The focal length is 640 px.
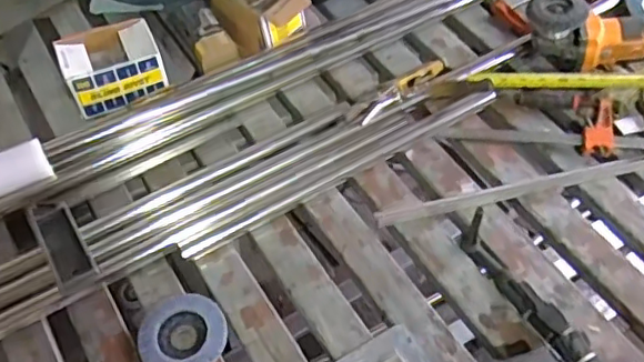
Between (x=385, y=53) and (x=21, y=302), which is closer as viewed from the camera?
(x=21, y=302)

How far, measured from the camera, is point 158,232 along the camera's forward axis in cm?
79.5

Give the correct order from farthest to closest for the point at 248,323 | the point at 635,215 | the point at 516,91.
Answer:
1. the point at 516,91
2. the point at 635,215
3. the point at 248,323

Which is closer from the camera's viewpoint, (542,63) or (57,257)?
(57,257)

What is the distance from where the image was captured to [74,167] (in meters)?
0.847

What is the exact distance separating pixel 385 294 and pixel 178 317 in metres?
0.236

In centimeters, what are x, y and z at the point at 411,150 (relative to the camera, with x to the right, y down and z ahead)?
(11.7, -4.0, 85.3)

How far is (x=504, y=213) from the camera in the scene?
791 mm

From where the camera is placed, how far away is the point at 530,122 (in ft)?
2.920

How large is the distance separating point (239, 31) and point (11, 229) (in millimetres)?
415

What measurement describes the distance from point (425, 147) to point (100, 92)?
17.77 inches

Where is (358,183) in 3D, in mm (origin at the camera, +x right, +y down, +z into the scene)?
(46, 4, 830)

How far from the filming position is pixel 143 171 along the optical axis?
84.8 centimetres

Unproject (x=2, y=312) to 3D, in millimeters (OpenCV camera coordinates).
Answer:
(-367, 151, 722)

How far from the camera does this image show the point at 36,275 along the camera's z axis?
75.5cm

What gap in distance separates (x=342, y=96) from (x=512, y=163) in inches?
9.93

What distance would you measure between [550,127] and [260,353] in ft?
1.623

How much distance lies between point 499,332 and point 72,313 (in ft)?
1.577

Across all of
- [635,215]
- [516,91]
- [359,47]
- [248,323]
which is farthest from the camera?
[359,47]

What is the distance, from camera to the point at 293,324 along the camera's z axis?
2.367 feet

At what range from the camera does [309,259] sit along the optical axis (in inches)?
30.42

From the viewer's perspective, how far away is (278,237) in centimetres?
78.8
